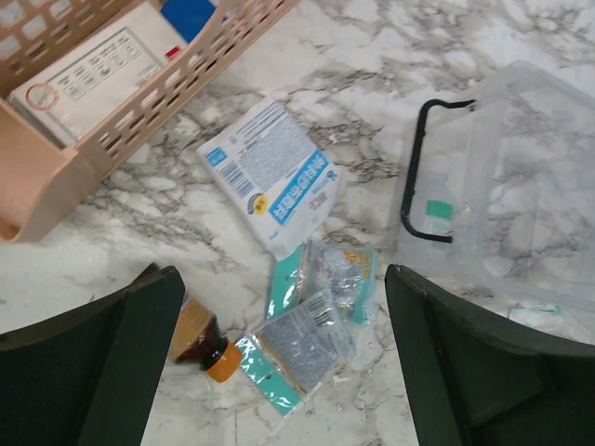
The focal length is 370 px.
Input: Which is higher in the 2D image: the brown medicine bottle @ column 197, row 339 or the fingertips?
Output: the fingertips
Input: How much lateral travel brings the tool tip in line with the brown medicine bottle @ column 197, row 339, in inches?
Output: left 2.5in
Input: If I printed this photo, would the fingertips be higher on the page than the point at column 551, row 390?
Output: yep
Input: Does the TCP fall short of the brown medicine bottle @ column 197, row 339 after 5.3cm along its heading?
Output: nope
